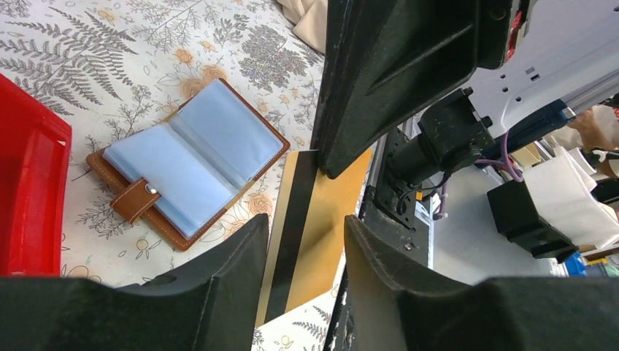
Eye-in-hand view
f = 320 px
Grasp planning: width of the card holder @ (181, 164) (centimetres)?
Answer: 9.7 centimetres
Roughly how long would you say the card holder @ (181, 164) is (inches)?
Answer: Maybe 5.9 inches.
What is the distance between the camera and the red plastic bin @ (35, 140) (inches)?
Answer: Around 7.5 inches.
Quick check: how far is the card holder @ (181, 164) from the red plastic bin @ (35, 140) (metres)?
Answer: Somewhere around 0.100 metres.
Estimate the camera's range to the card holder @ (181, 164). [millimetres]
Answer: The depth is 273 millimetres.
